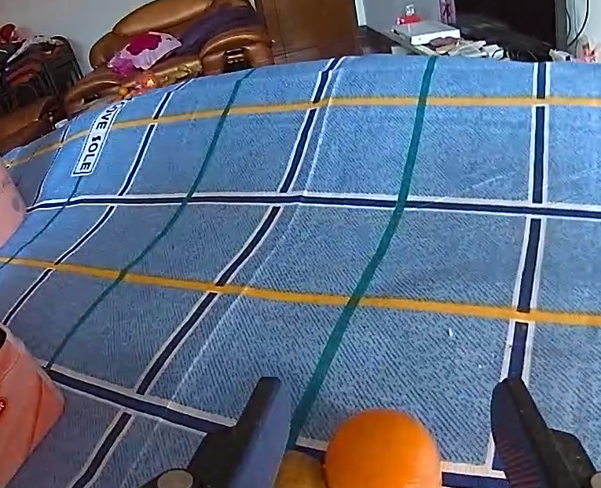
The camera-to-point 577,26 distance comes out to 50.5 inches.
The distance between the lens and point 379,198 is 11.1 inches.
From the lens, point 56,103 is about 130.1 inches away.
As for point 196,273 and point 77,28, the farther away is point 77,28.
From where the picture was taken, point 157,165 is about 15.0 inches away.
